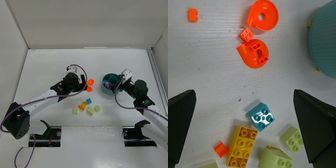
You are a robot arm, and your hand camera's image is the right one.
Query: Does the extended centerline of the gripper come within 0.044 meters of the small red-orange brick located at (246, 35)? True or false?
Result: True
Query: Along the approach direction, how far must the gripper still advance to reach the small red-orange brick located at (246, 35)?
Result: 0.121 meters
